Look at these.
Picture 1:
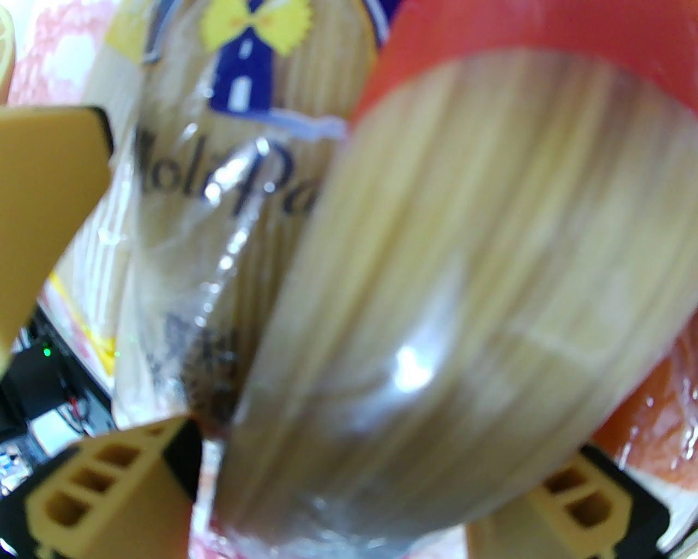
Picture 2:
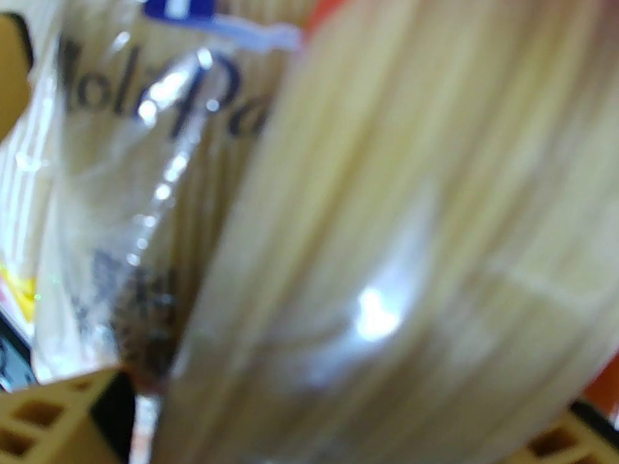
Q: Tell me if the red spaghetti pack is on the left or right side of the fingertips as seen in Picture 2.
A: right
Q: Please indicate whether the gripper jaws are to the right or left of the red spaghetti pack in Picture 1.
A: left
